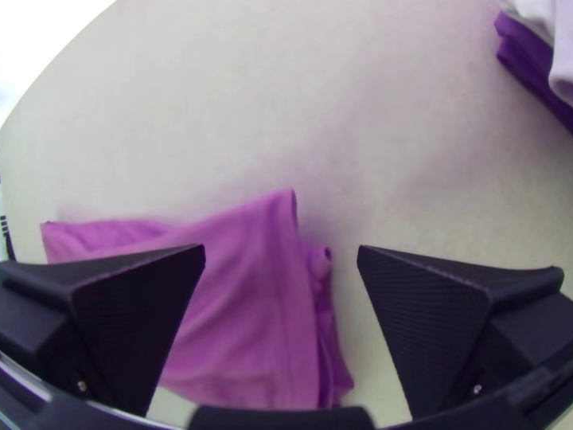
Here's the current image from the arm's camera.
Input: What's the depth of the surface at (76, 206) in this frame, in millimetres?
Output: Approximately 235 mm.
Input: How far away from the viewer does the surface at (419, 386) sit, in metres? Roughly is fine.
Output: Approximately 0.07 m.
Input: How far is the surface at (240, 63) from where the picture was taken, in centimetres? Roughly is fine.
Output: Approximately 14 cm.
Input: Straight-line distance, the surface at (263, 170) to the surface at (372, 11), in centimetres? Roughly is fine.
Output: Approximately 11 cm.
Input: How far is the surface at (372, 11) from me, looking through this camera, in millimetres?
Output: Approximately 114 mm.
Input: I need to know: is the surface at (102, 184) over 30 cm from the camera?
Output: No.
